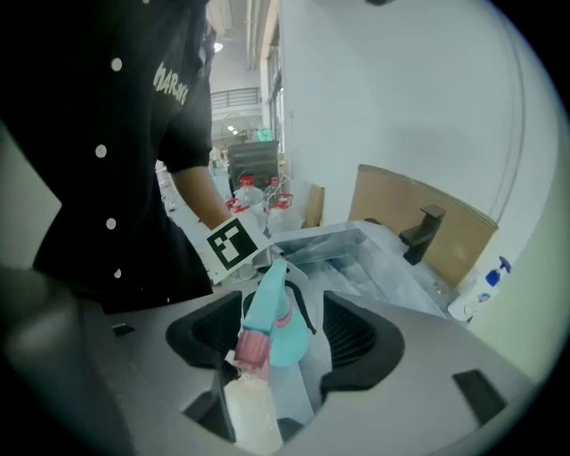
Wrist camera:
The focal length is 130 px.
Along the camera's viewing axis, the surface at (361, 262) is 47.5 centimetres out.
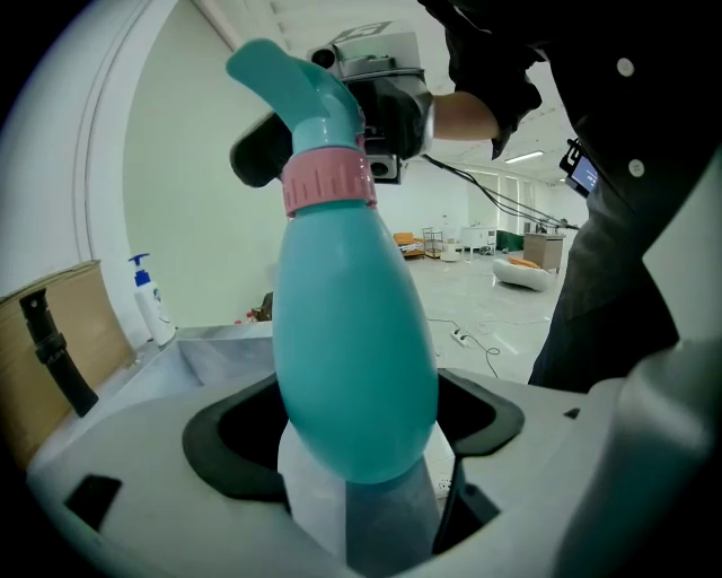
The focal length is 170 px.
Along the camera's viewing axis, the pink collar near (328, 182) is 6.5 centimetres out.
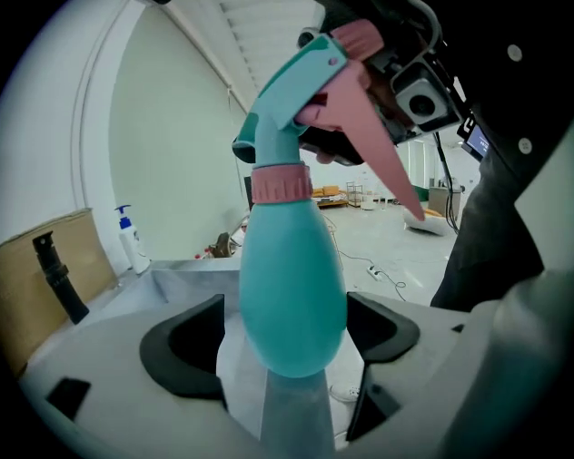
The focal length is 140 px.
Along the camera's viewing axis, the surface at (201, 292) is 27.6 centimetres out.
